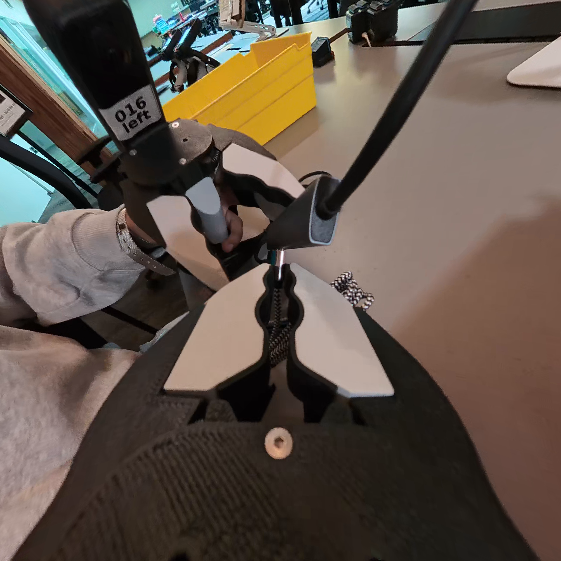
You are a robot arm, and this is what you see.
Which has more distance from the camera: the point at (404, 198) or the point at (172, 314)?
The point at (172, 314).

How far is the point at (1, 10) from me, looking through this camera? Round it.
387cm.

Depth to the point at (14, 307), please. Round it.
27cm.

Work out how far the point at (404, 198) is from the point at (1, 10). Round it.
737cm.

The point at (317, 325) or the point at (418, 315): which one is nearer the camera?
The point at (317, 325).

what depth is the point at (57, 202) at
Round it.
381cm.

